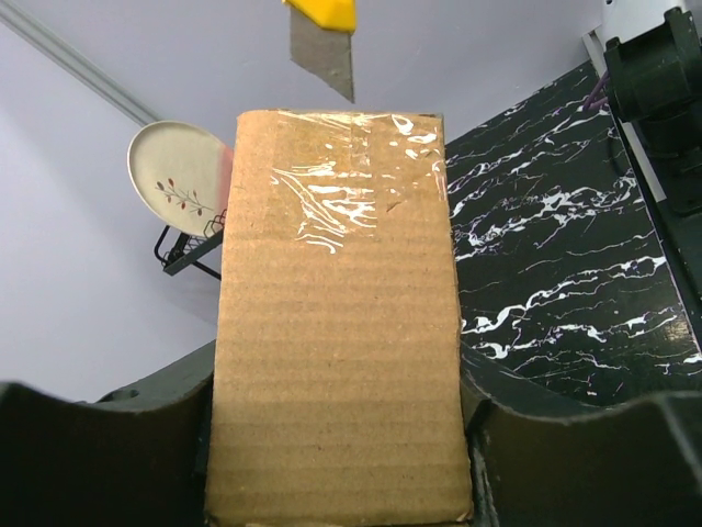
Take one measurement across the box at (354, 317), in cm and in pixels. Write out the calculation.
Actual span ≈ 4.9 cm
Opposite edges: (219, 317), (459, 317)
Span in pixels = 459 − 219 = 240 px
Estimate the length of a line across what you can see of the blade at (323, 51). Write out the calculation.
Actual span ≈ 1.3 cm
Opposite edges: (310, 72), (337, 32)
Span in pixels = √((337 − 310)² + (72 − 32)²) = 48 px
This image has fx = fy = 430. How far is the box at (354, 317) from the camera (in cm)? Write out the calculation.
Distance = focal length × actual span ÷ span in pixels = 430 × 4.9 ÷ 240 = 8.8 cm
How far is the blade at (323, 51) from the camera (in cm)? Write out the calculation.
Distance = focal length × actual span ÷ span in pixels = 430 × 1.3 ÷ 48 = 11.6 cm
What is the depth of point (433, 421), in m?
0.083
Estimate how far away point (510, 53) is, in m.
0.708
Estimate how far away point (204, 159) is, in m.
0.720
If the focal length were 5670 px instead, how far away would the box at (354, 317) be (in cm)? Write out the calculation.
Distance = focal length × actual span ÷ span in pixels = 5670 × 4.9 ÷ 240 = 115.8 cm
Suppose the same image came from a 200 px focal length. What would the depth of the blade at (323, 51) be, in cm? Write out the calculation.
Distance = focal length × actual span ÷ span in pixels = 200 × 1.3 ÷ 48 = 5.4 cm
